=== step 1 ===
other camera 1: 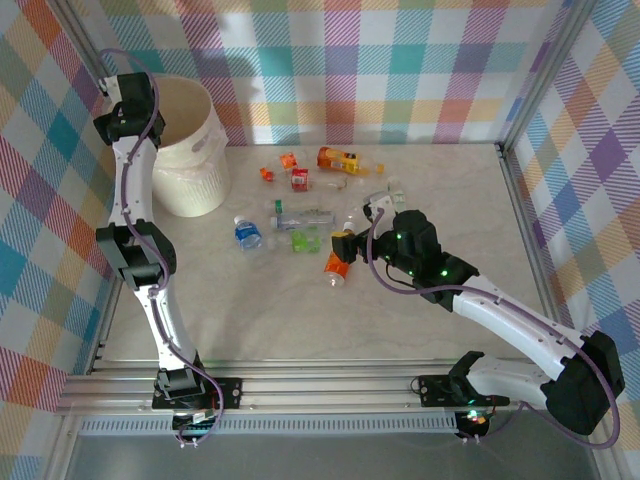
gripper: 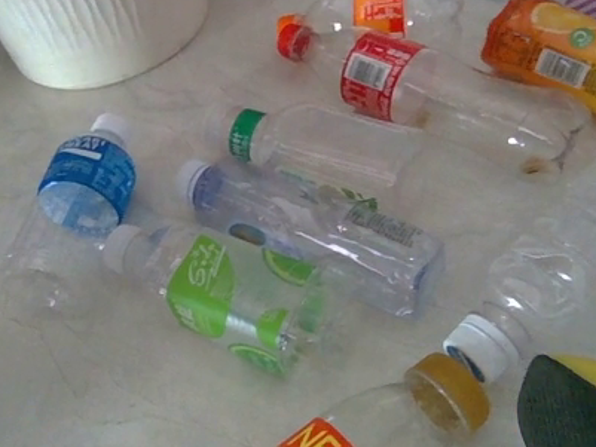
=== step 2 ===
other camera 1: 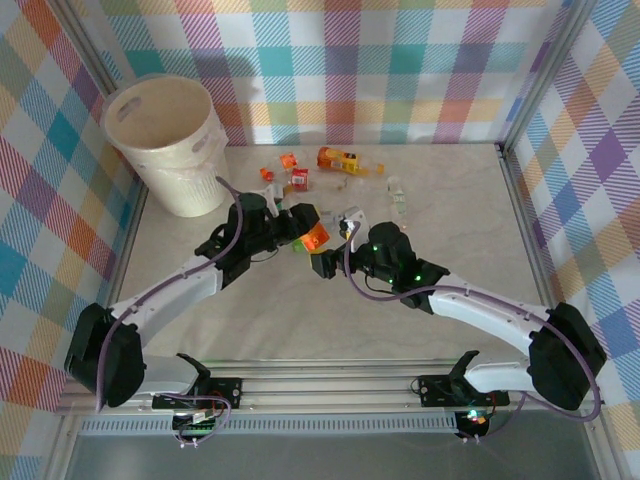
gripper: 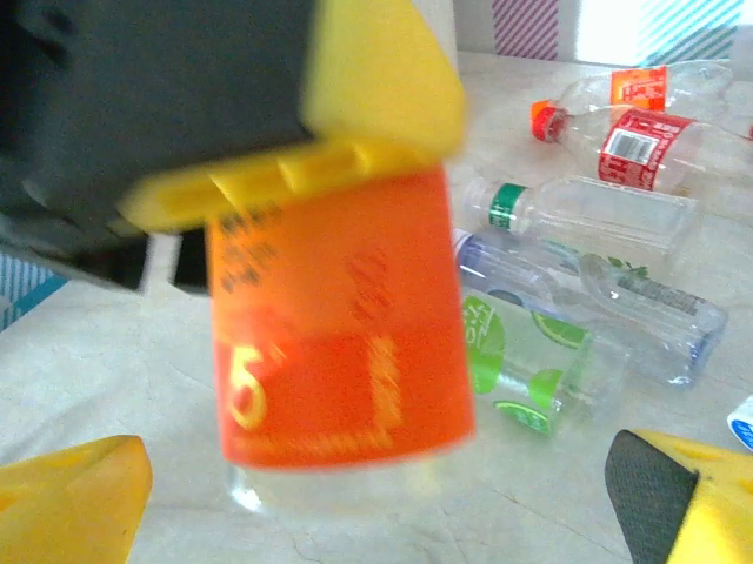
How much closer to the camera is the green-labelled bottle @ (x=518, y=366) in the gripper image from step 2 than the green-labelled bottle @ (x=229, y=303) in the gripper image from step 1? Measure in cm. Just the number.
6.5
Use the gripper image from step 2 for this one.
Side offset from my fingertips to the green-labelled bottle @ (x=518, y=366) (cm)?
right by 7.8
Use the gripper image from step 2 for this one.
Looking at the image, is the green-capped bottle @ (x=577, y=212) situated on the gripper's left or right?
right
